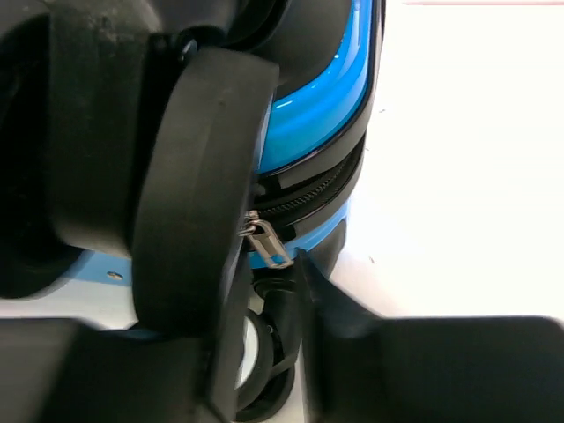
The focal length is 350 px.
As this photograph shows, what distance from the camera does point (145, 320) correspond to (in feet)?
0.204

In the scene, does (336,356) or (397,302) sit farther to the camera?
(397,302)

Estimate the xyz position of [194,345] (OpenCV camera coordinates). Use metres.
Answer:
(-0.016, 0.024, 0.064)

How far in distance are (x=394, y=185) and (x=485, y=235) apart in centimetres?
7.2

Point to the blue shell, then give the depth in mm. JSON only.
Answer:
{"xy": [326, 97], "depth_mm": 104}

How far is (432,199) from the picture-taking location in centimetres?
25.8

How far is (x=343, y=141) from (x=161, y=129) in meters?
0.070

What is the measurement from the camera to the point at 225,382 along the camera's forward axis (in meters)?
0.092

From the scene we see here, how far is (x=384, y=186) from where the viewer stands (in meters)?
0.272

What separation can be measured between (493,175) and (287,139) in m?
0.223

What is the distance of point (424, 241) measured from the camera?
240mm

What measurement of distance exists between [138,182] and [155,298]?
21 millimetres

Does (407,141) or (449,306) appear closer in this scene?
(449,306)

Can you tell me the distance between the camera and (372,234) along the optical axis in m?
0.249

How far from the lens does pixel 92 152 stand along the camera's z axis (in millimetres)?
62

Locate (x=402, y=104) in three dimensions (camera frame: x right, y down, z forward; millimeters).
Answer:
(110, -101, 321)

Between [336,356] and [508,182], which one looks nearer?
[336,356]

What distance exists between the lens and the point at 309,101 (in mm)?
102

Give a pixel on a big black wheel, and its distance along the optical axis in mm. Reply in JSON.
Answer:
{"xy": [198, 176], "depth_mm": 59}
